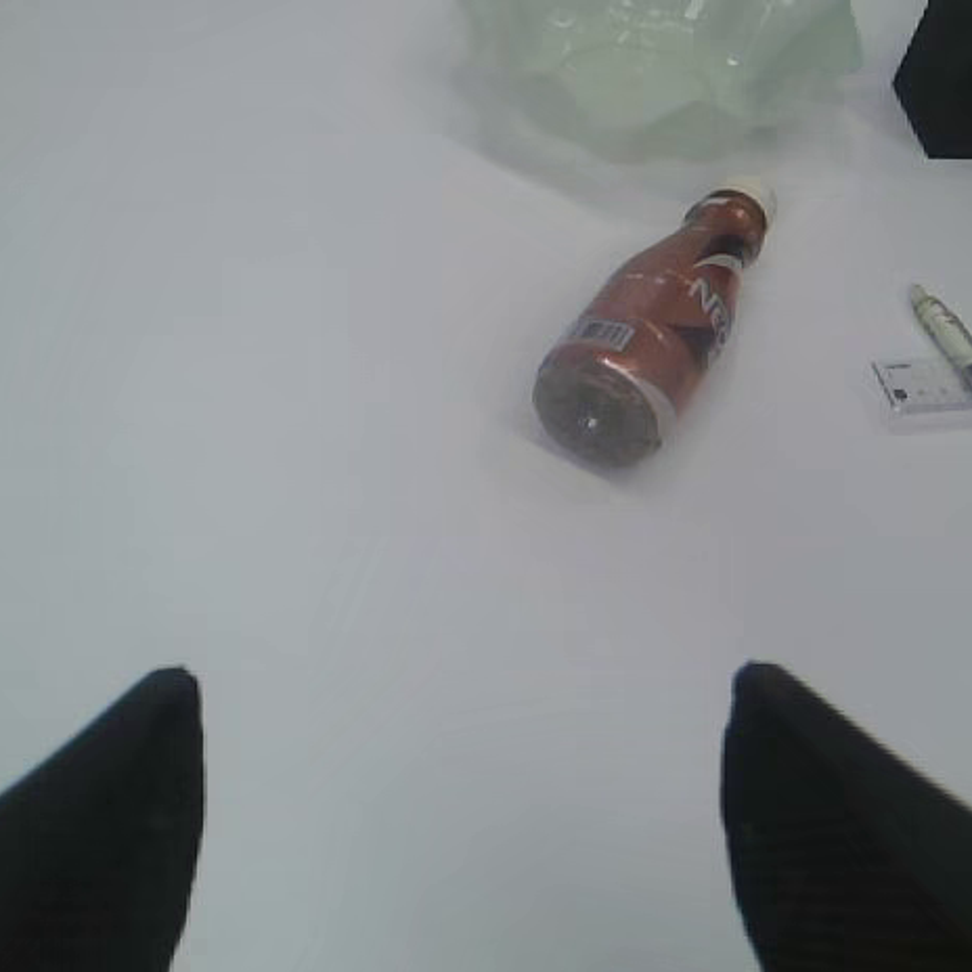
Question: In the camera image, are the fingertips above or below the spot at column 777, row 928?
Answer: above

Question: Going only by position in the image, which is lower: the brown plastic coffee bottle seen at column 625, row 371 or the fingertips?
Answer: the fingertips

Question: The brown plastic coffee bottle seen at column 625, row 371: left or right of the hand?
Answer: right

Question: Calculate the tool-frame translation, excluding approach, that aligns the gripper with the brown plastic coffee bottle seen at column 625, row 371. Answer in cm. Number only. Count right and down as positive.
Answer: 6.3, 3.1

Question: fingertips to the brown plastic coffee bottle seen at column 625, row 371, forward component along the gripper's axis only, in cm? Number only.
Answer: 26.9

